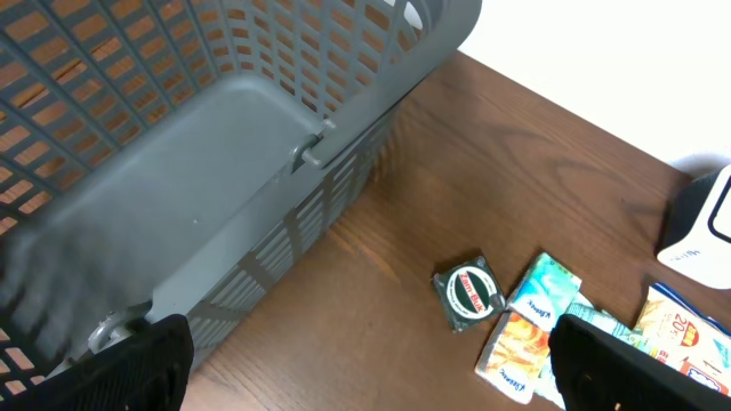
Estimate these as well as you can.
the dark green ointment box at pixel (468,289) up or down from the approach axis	down
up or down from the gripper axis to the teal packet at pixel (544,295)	down
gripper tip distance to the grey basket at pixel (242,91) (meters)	0.442
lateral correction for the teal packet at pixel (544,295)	right
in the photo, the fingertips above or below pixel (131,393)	above
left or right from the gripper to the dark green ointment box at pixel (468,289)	right
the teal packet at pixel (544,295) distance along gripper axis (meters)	0.246
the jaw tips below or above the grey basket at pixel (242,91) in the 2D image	below
